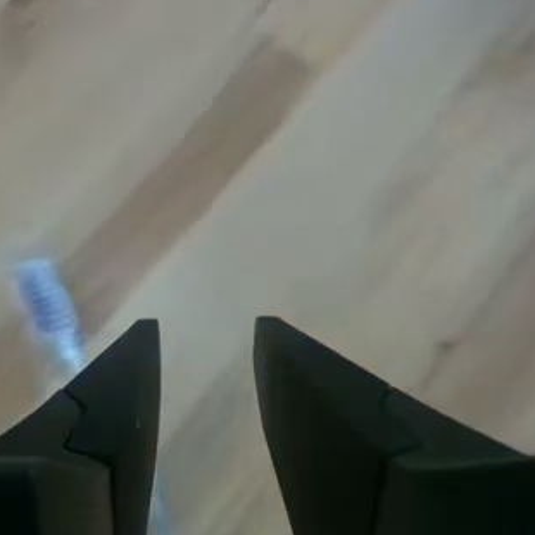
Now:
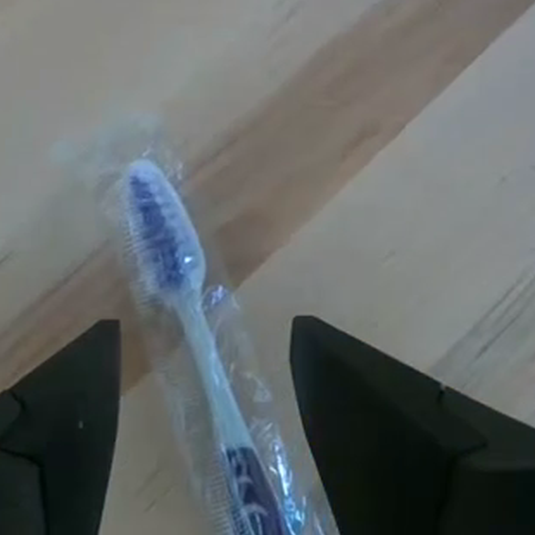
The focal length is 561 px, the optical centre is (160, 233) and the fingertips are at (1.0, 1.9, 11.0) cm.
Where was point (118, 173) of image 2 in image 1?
[25, 267]
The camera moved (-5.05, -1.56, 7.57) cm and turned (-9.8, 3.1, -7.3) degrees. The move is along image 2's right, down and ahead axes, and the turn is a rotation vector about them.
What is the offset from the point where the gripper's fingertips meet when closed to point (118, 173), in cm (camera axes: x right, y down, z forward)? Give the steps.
Same point in image 1: (25, 267)
Lens distortion: small
Without the rotation = (25, 267) rotated by (9.8, -3.1, 7.3) degrees = (-6, 151)
Parallax in x = -6 - 118 = -124 px
Pixels from centre = -6 - 160 = -166 px
Depth = (focal length * move right - pixels from centre * move ahead) / parallax = (561 * (-5.05) - (-166) * 7.57) / (-124) = (-2833.05 - (-1256.62)) / (-124) = -1576.43 / (-124) = 12.7 cm
Right of the camera = (x - centre x) * depth / focal length = (118 - 160) * 12.7 / 561 = -1.0 cm
Down from the camera = (y - centre y) * depth / focal length = (173 - 233) * 12.7 / 561 = -1.4 cm
Offset = (right, down, depth) - fingertips = (-1.0, -1.4, 12.7) - (1.0, 1.9, 11.0) = (-2.0, -3.3, 1.7) cm
Would closing now pinch that exact spot? no
